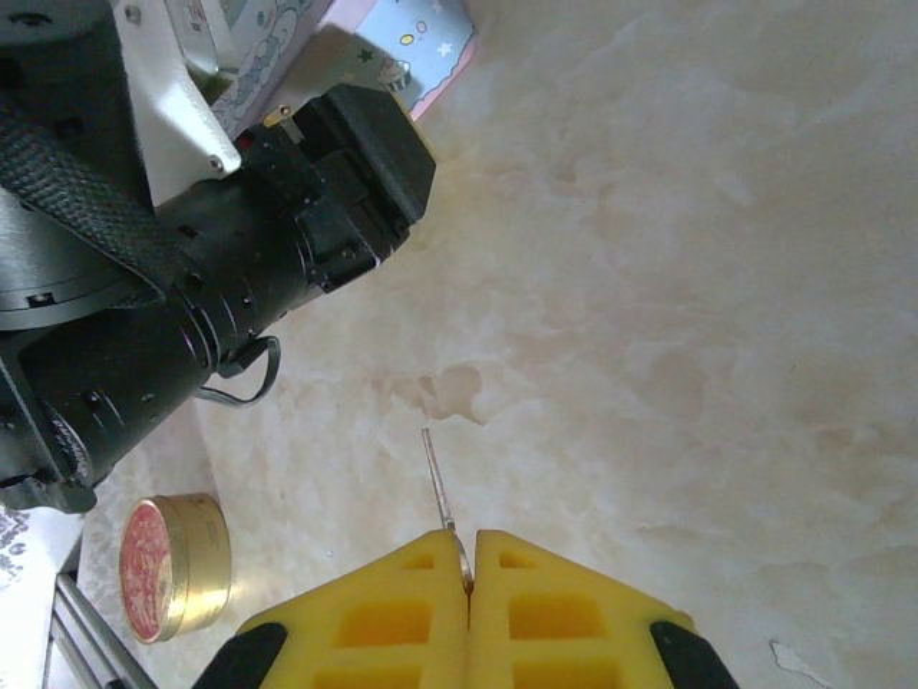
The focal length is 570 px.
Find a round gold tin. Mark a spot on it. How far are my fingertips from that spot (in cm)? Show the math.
Where the fingertips would meet: at (463, 563), depth ~ 9.3 cm
Round gold tin: at (172, 563), depth ~ 36.2 cm
Forward = object depth - fingertip depth = 36.2 - 9.3 = 26.9 cm
Right of the fingertips ~ -18.6 cm
Down from the fingertips ~ 10.2 cm
Distance = sqrt(forward**2 + right**2 + down**2) = sqrt(26.9**2 + (-18.6)**2 + 10.2**2) = 34.3 cm
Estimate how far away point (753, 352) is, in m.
0.181
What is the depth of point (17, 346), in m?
0.130
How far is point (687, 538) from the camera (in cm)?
19.0
